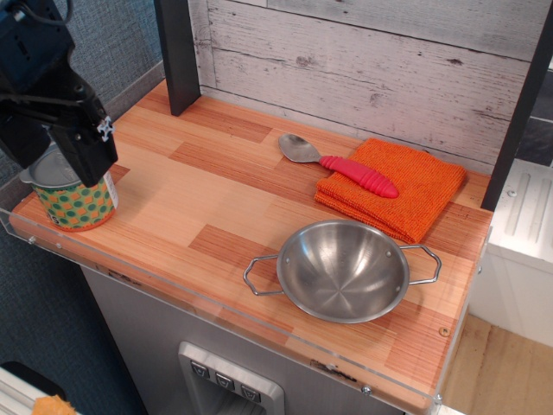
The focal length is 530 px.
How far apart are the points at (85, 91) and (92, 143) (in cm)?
3.5
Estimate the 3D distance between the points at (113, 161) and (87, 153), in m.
0.021
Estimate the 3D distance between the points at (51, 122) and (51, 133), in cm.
0.7
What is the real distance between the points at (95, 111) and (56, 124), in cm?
2.0
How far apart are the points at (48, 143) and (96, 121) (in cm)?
9.0
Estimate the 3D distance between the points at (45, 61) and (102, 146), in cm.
5.3
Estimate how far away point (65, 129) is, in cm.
26.3
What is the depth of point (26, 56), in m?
0.262
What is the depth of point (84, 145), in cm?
27.6
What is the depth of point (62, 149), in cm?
27.8
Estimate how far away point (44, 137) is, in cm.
33.3
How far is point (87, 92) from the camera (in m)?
0.255
